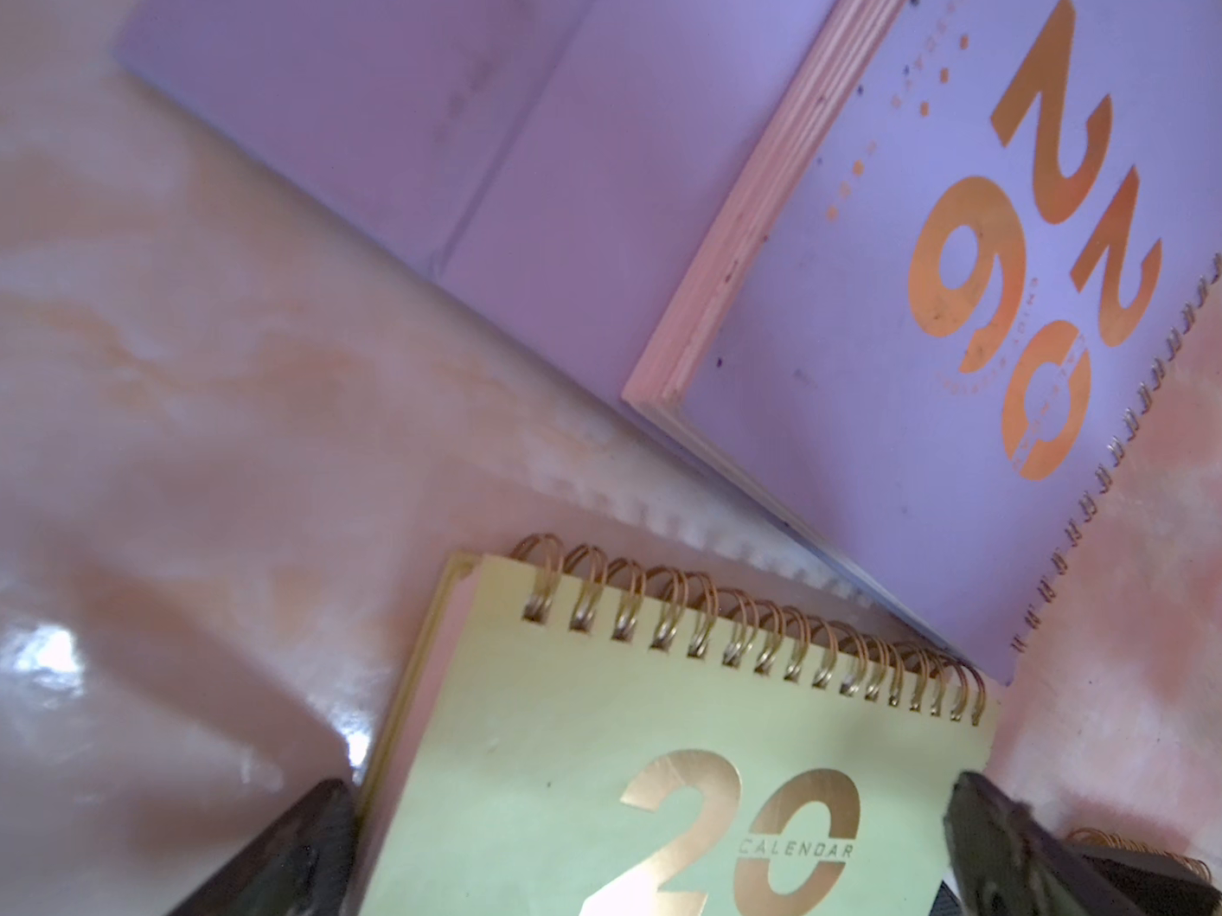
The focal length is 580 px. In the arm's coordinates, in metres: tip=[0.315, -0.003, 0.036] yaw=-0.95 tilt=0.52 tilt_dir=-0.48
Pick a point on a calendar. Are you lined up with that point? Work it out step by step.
Calendar: at (630, 820)
Spot straight below the gripper: (616, 761)
Error right in the picture ~ 0.003 m
Error up in the picture ~ -0.012 m
Picture right, in the arm's axes = (cos(yaw), sin(yaw)) = (cos(-0.95), sin(-0.95)) = (0.582, -0.813)
Picture up, in the arm's axes = (-sin(yaw), cos(yaw)) = (0.813, 0.582)
Move = error right * picture right + error up * picture up = 0.003 * (0.582, -0.813) + (-0.012) * (0.813, 0.582) = (-0.008, -0.009) m
Goal = tip + move = (0.315, -0.003) + (-0.008, -0.009) = (0.307, -0.012) m
Distance to move = sqrt((-0.008)**2 + (-0.009)**2) = 0.012 m
Lined up (within 0.02 m)? 0.012 < 0.02, so yes
